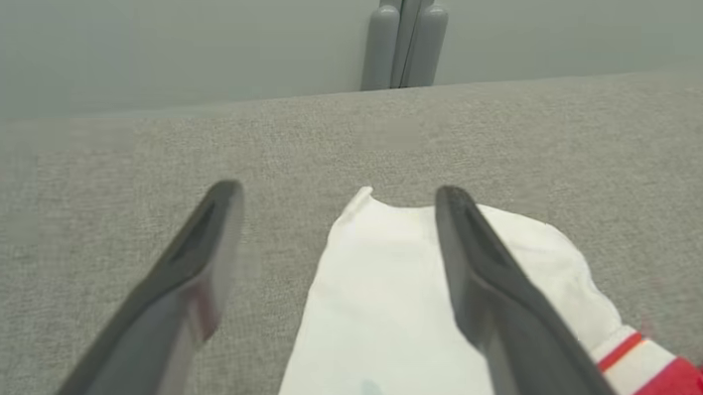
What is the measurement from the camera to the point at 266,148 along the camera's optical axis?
0.857ft

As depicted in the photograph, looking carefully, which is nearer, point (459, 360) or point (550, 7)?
point (459, 360)

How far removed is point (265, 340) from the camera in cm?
18.9

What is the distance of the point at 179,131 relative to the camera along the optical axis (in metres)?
0.267

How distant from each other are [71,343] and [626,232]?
0.829 feet

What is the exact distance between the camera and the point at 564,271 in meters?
0.213

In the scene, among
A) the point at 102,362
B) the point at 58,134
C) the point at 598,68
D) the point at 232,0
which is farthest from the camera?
the point at 598,68

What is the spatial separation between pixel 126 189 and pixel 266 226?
0.073 m

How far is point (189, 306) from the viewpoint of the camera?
7.7cm

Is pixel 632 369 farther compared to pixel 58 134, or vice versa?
pixel 58 134

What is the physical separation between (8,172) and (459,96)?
0.858 feet

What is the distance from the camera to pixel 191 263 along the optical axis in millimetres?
81

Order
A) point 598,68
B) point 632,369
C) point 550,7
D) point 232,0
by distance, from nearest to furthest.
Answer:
point 632,369 < point 232,0 < point 550,7 < point 598,68

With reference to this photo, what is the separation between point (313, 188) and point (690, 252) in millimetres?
186

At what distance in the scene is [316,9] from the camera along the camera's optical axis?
59.0 cm

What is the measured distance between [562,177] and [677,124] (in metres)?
0.113

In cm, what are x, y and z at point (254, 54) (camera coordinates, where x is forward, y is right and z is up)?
(62.0, -12.6, 18.8)

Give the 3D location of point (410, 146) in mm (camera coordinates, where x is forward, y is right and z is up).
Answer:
(273, 33, 29)

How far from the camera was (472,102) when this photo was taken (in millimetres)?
312

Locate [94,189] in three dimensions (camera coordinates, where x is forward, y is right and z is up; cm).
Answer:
(22.9, -12.6, 0.4)

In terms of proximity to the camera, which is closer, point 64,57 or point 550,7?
point 64,57

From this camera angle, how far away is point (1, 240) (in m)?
0.204

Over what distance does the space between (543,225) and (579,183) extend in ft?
0.166
